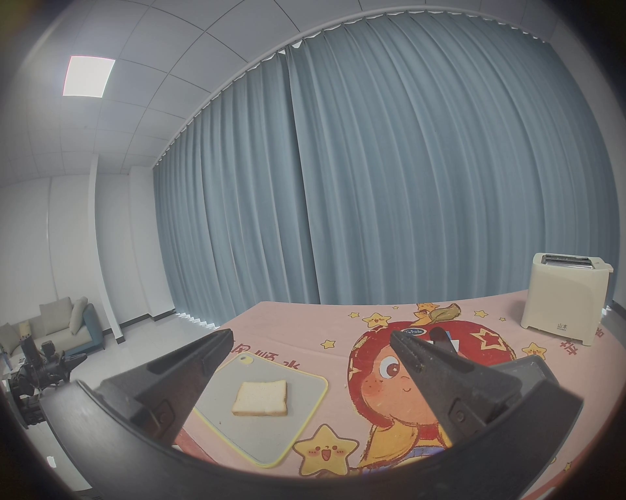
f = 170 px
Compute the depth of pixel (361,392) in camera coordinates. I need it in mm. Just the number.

234

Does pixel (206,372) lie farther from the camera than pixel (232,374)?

No

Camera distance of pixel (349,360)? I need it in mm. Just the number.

322

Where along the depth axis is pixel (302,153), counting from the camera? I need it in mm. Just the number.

1041

